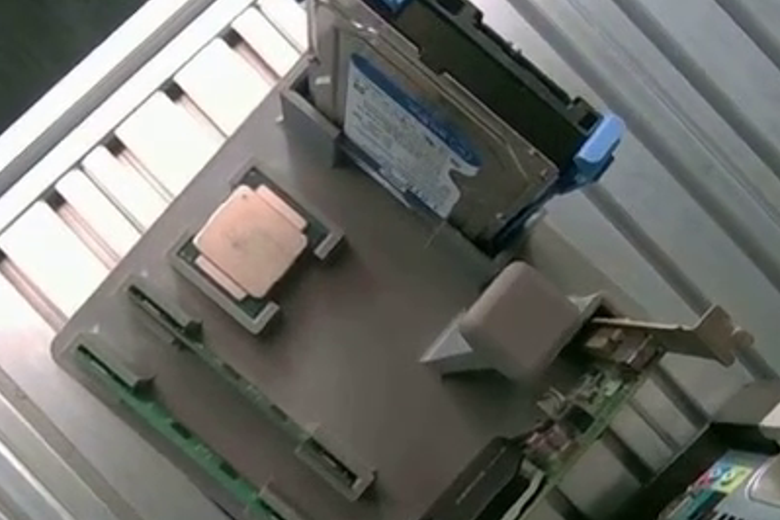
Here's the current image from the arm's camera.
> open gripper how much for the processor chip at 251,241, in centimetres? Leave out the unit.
4.9
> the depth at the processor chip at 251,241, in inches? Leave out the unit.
14.1
